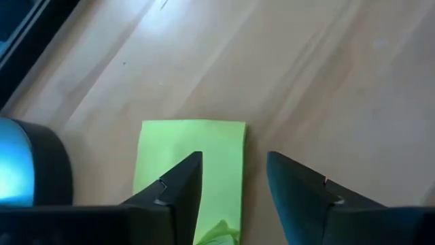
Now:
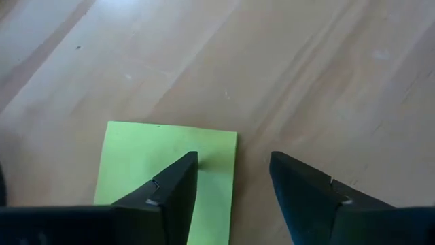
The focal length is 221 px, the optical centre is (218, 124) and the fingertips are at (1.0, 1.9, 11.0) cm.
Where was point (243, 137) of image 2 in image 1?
[254, 126]
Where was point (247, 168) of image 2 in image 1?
[259, 153]
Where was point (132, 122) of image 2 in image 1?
[162, 120]
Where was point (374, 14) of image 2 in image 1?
[369, 10]
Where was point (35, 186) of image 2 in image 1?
[93, 178]
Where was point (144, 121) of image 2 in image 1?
[173, 117]
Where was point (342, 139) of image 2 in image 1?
[343, 125]
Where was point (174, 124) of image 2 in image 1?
[196, 118]
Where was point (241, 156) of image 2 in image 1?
[254, 142]
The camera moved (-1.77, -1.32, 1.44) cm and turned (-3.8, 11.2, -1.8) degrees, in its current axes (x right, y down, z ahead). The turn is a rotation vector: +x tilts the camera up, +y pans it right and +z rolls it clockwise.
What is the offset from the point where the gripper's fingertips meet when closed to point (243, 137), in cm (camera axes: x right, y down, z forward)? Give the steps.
In image 1: (254, 126)
Lens distortion: small
With the camera's turn undone = (254, 126) rotated by (3.8, -11.2, 1.8) degrees = (211, 112)
Parallax in x = 211 - 243 = -32 px
Pixels from centre = 211 - 218 = -7 px
Depth = (focal length * move right - pixels from centre * move ahead) / parallax = (221 * (-1.77) - (-7) * 1.44) / (-32) = (-391.17 - (-10.08)) / (-32) = -381.09 / (-32) = 11.9 cm
Right of the camera = (x - centre x) * depth / focal length = (243 - 218) * 11.9 / 221 = 1.3 cm
Down from the camera = (y - centre y) * depth / focal length = (137 - 124) * 11.9 / 221 = 0.7 cm
Offset = (right, down, depth) - fingertips = (1.3, 0.7, 11.9) - (1.0, 1.9, 11.0) = (0.3, -1.2, 0.9) cm
Between the fingers? maybe
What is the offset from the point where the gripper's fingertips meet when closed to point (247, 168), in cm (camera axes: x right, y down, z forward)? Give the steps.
In image 1: (259, 153)
Lens distortion: small
With the camera's turn undone = (259, 153) rotated by (3.8, -11.2, 1.8) degrees = (215, 138)
Parallax in x = 215 - 247 = -32 px
Pixels from centre = 215 - 218 = -3 px
Depth = (focal length * move right - pixels from centre * move ahead) / parallax = (221 * (-1.77) - (-3) * 1.44) / (-32) = (-391.17 - (-4.32)) / (-32) = -386.85 / (-32) = 12.1 cm
Right of the camera = (x - centre x) * depth / focal length = (247 - 218) * 12.1 / 221 = 1.6 cm
Down from the camera = (y - centre y) * depth / focal length = (168 - 124) * 12.1 / 221 = 2.4 cm
Offset = (right, down, depth) - fingertips = (1.6, 2.4, 12.1) - (1.0, 1.9, 11.0) = (0.6, 0.5, 1.1) cm
Between the fingers? maybe
